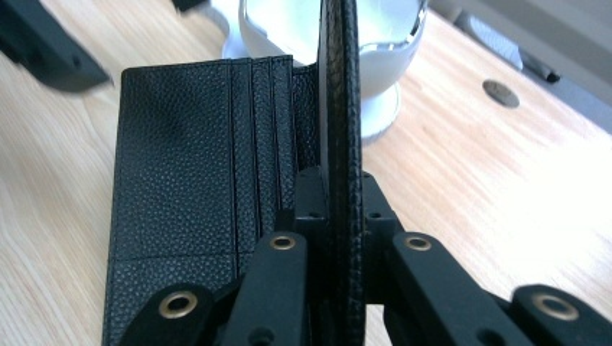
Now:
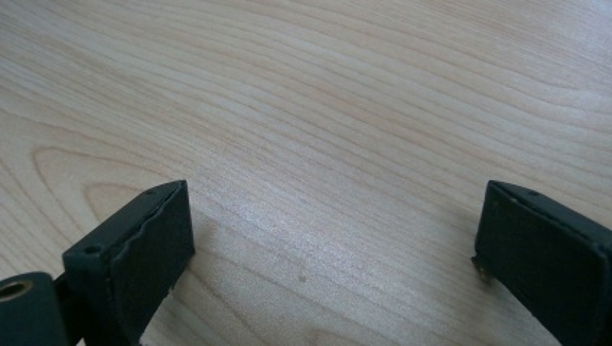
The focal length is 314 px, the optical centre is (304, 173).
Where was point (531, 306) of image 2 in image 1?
on the gripper
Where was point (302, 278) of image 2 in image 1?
out of view
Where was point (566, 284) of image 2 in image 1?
on the gripper
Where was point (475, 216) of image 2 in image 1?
out of view
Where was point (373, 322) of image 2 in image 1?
out of view
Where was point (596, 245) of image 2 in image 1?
on the gripper
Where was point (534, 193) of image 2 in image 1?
on the gripper
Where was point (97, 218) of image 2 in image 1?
[251, 309]
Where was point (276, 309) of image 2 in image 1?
out of view
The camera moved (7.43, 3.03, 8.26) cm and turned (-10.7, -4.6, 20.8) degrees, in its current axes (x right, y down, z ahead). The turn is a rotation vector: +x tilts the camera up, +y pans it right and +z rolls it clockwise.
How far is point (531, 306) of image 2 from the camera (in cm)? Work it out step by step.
Match in image 1: it moves with the camera, so can't triangulate
Depth by eye ~ 7.1 cm
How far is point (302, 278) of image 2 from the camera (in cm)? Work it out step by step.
Match in image 1: out of view, so can't triangulate
Depth by eye ~ 9.2 cm
